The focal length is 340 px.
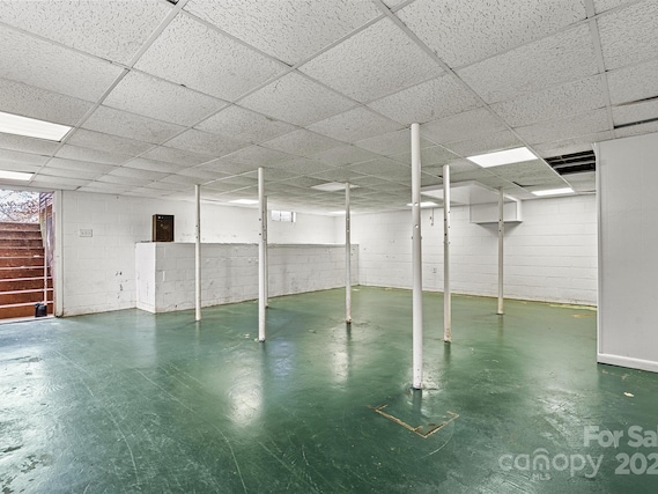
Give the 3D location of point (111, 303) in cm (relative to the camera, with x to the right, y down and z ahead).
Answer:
(-437, 114, 681)

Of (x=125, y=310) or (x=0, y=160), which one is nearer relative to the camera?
(x=0, y=160)

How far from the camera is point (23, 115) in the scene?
9.05 feet

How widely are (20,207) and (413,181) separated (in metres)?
12.1

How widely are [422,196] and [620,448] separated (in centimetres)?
522

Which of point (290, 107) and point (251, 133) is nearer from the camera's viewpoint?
point (290, 107)

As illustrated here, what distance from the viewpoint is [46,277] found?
7.21 meters

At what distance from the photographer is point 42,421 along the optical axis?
8.03 ft

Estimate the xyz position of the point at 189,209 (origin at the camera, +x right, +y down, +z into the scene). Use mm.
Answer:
(-3369, -894, 8129)

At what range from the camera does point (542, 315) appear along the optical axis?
236 inches

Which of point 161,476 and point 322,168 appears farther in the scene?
point 322,168

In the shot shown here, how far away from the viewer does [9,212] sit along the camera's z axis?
9.88m

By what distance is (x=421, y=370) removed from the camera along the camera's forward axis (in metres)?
2.95

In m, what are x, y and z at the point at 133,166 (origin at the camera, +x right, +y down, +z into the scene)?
(-2.62, -1.09, 4.54)

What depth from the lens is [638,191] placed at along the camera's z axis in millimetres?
3301

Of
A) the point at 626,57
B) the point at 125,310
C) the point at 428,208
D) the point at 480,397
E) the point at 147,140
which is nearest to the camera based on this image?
the point at 626,57

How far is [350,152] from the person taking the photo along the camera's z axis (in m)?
3.86

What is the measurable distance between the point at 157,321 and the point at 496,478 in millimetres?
5513

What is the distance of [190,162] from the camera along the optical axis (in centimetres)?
437

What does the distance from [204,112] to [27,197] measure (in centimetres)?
1078

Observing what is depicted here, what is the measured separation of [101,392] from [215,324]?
2531 millimetres

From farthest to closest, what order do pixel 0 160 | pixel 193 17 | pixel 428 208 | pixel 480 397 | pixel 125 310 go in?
pixel 428 208
pixel 125 310
pixel 0 160
pixel 480 397
pixel 193 17

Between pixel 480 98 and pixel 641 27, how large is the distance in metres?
0.93
